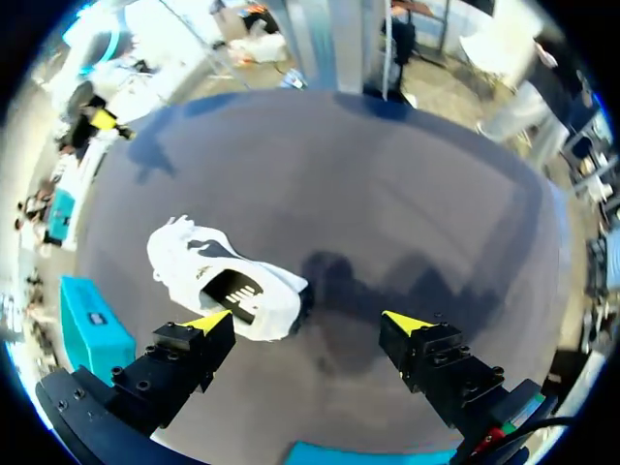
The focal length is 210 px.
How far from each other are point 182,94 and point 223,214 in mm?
2574

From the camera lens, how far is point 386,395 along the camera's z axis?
8.57 inches

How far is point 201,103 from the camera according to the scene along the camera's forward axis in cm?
41.1

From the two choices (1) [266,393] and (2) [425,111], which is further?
(2) [425,111]

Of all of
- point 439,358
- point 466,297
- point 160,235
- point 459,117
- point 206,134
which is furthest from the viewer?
point 459,117

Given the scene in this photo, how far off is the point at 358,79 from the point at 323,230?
66.6 cm

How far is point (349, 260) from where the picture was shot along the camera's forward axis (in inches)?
10.72

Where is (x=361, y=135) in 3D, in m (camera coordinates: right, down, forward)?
(0.091, -0.174, 0.310)

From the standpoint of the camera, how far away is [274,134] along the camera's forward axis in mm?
337

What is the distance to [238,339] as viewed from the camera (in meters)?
0.271

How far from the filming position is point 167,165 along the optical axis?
37.8cm

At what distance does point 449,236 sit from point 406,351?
0.252m

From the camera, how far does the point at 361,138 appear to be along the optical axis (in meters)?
0.308

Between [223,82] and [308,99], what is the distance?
78.83 inches

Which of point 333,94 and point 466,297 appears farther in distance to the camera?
point 333,94

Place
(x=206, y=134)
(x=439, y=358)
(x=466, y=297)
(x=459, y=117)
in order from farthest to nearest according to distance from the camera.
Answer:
(x=459, y=117), (x=206, y=134), (x=466, y=297), (x=439, y=358)

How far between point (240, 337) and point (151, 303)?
22.1 cm

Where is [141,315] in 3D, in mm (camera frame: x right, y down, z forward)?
(-360, 169, 310)

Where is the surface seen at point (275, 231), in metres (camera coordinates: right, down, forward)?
(-0.048, -0.009, 0.297)

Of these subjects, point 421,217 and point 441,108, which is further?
point 441,108

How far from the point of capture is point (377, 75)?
59.5 centimetres

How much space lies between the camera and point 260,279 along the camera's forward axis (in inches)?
8.21

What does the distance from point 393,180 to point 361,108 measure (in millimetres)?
163
